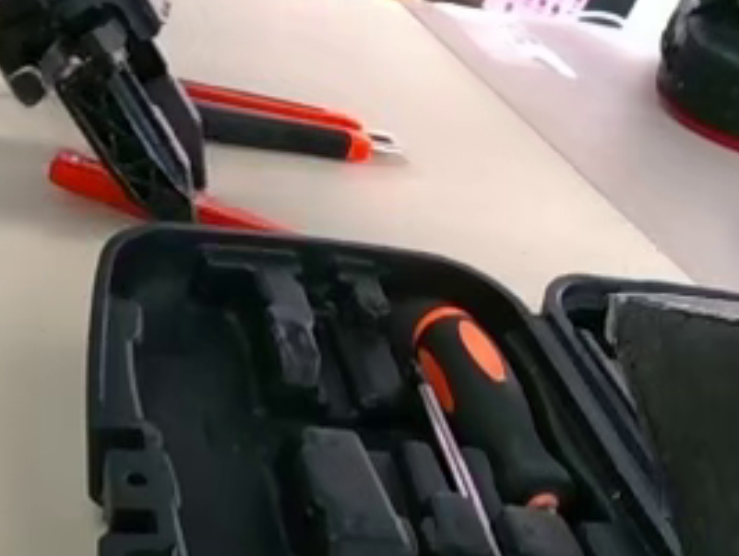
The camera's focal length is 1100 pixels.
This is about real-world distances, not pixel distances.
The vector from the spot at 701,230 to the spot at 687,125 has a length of 6.6 in.
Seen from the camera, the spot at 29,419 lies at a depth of 11.4 in.
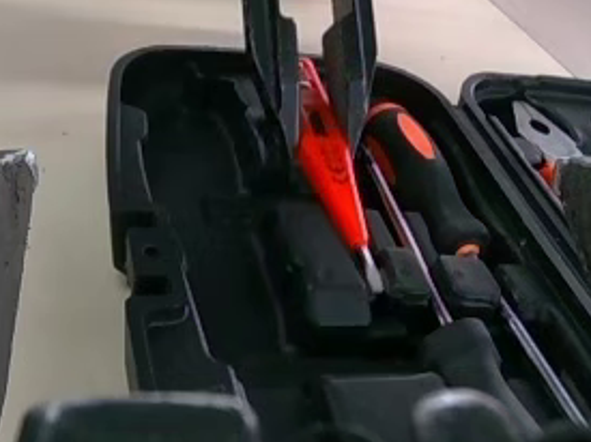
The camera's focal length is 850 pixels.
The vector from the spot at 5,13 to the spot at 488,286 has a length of 9.7 in.
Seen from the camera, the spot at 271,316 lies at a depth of 10.4 in.
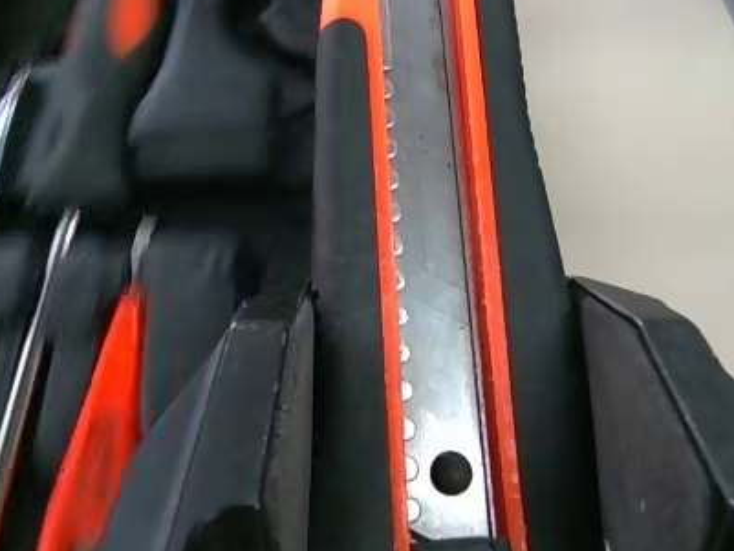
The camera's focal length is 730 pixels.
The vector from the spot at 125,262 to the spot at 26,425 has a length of 1.5 in.
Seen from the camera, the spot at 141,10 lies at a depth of 7.6 in.
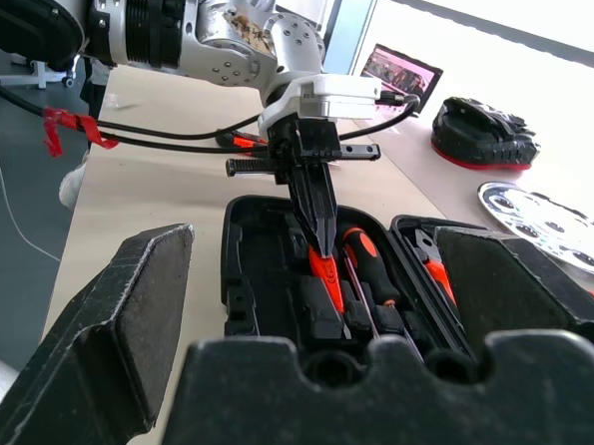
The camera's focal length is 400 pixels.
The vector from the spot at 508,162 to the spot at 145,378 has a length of 28.1 in.
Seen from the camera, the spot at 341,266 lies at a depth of 12.3 in.
